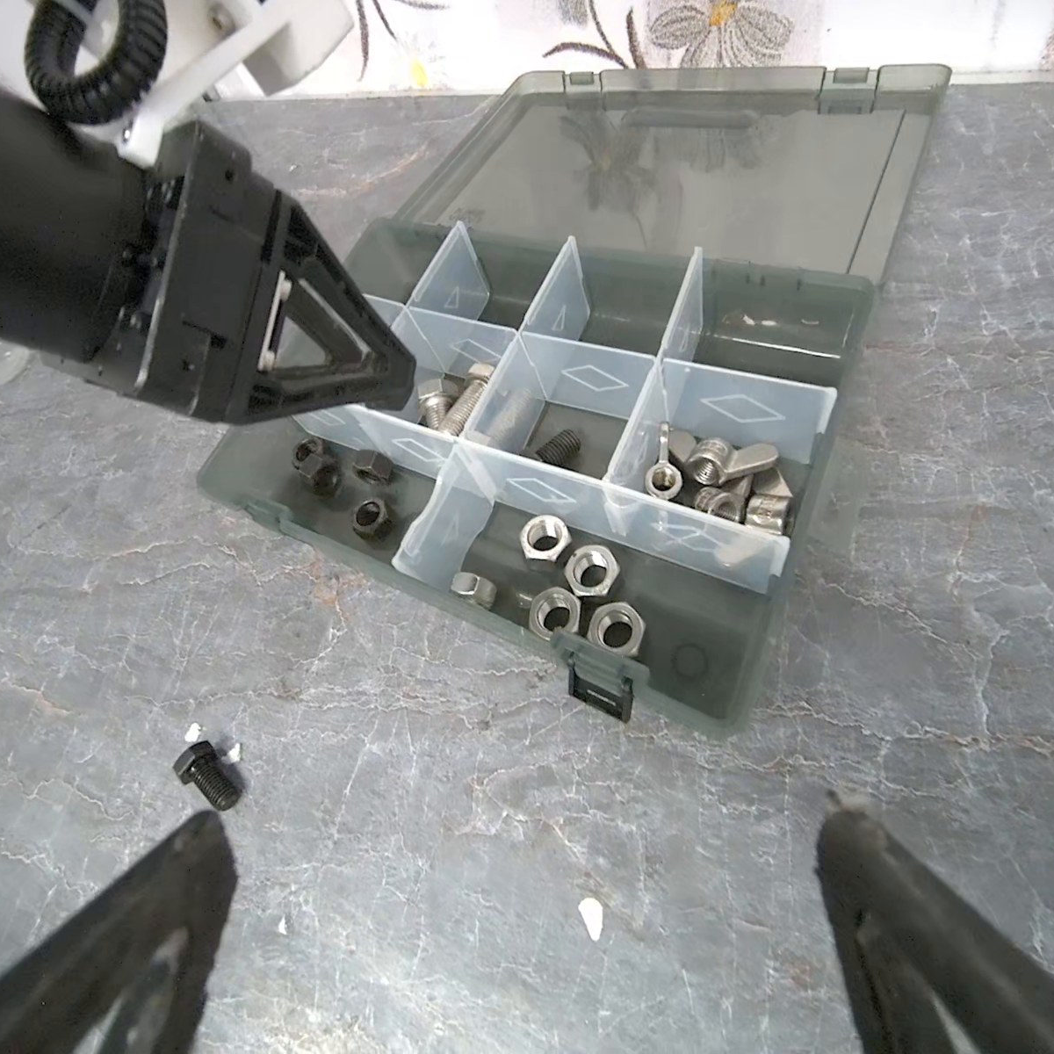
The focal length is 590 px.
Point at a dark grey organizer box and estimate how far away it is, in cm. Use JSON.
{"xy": [691, 203], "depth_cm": 38.3}
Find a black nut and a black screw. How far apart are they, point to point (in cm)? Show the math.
Black nut: pixel (375, 470), depth ≈ 33.4 cm
Black screw: pixel (199, 770), depth ≈ 28.9 cm
Offset in the image plane ≈ 15.9 cm
Depth offset = 33.4 − 28.9 = 4.5 cm
Straight-line distance = √(offset in the image plane² + depth offset²) = √(15.9² + 4.5²) = 16.5 cm
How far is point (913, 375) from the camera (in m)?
0.290
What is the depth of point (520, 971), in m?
0.227
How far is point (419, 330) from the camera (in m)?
0.336
